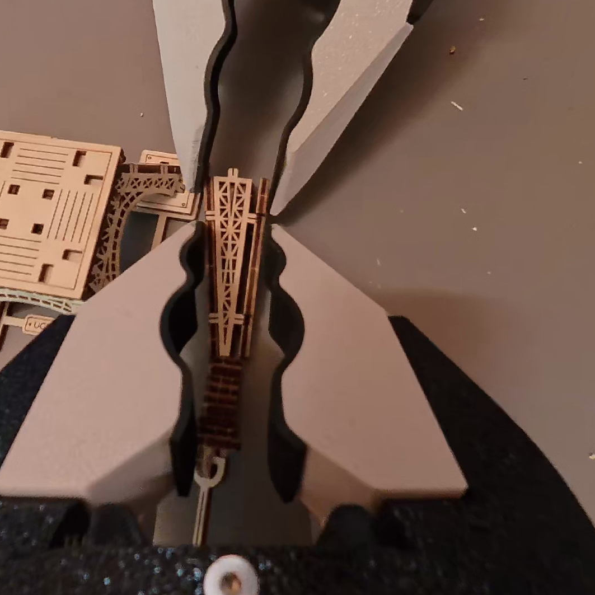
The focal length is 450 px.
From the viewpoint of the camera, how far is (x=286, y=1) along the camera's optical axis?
18.6 cm

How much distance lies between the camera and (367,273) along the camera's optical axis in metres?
0.165

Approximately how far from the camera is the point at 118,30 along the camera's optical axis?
17.6 cm

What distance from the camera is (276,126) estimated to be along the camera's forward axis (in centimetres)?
17.4

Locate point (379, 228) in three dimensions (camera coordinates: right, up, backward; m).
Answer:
(0.027, 0.026, -0.169)

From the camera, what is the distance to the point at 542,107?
186 millimetres

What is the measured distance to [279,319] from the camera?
10.6 cm

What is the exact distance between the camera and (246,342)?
149 millimetres

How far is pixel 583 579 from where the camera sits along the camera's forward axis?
6.2 cm

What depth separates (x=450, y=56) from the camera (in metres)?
0.187
